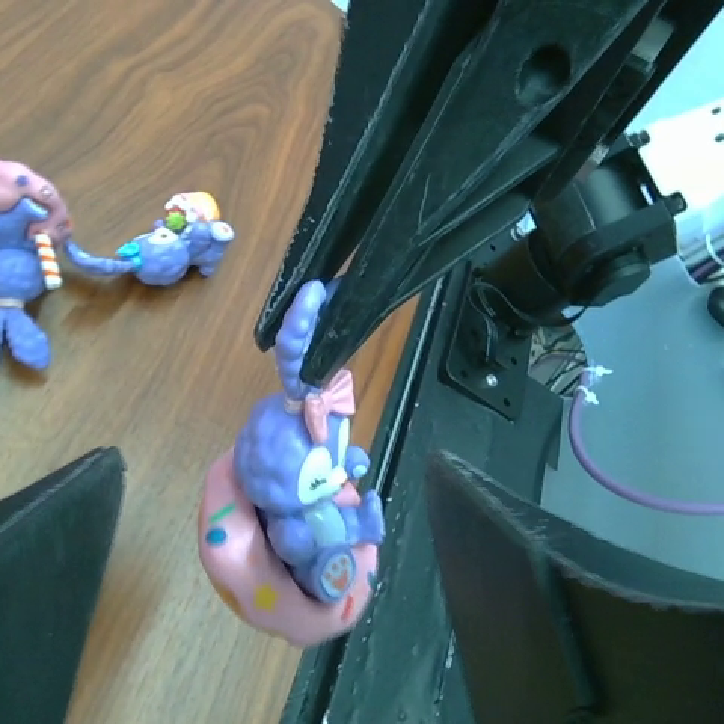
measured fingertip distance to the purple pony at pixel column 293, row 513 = 1.5 cm
